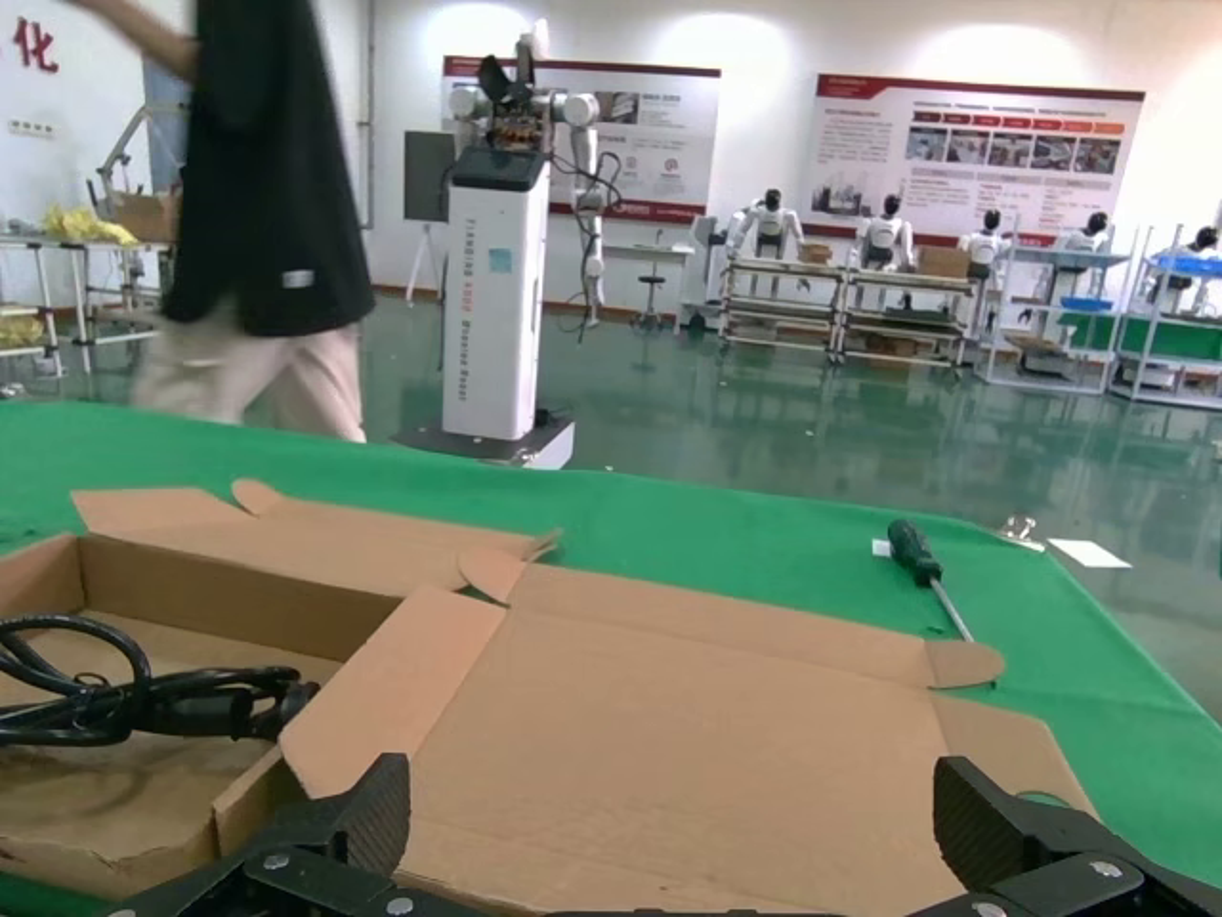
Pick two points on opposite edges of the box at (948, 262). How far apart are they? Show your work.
Real size ≈ 35.7 cm
Endpoints: (918, 259), (966, 265)
Apparent size = √((966 - 918)² + (265 - 259)²) = 48 px
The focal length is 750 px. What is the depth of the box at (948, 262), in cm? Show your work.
Depth = focal length · real size / apparent size = 750 · 35.7 / 48 = 557.8 cm
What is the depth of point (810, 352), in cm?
611.6
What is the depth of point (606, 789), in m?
0.305
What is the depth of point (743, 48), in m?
6.122
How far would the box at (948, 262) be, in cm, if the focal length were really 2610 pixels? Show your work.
Depth = focal length · real size / apparent size = 2610 · 35.7 / 48 = 1941.2 cm
